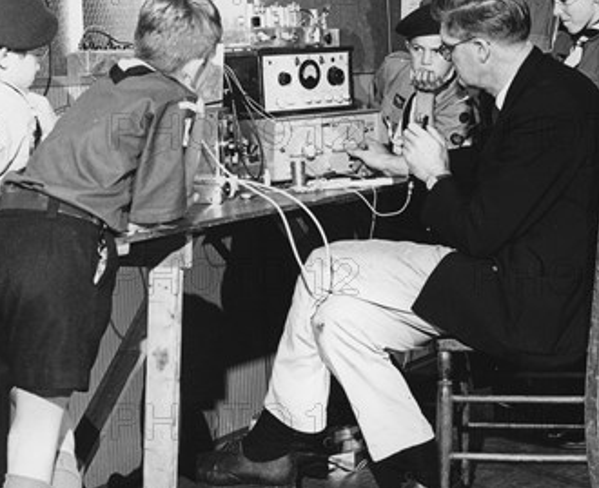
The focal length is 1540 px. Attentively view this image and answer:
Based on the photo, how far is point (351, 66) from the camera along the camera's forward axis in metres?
5.02

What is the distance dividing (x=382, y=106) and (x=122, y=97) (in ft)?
7.40

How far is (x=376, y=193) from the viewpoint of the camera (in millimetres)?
4922

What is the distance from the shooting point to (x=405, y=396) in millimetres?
4072

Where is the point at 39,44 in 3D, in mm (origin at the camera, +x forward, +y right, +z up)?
(3433, -582, 446)

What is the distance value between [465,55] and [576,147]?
387 mm

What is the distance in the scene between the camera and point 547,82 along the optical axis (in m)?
4.06

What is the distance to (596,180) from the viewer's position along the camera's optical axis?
411 centimetres

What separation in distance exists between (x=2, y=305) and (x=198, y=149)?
2.14 feet

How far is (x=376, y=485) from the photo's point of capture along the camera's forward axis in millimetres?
4724

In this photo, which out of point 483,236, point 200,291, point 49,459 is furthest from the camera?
point 200,291

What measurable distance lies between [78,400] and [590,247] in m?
1.53

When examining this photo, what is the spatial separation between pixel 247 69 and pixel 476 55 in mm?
859

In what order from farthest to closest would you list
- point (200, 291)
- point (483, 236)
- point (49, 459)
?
point (200, 291) > point (483, 236) > point (49, 459)

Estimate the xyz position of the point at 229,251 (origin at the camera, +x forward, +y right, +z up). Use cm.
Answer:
(516, -24, -2)

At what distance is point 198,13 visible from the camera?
3.55 metres

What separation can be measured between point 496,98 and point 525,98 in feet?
0.43

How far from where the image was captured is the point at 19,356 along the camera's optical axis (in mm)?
3286

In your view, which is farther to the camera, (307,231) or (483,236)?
(307,231)

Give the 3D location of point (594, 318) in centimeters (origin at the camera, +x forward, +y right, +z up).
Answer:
(406, 78, -20)

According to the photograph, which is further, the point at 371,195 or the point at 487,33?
the point at 371,195

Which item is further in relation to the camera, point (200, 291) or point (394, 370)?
point (200, 291)

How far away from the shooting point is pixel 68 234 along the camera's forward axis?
10.8ft
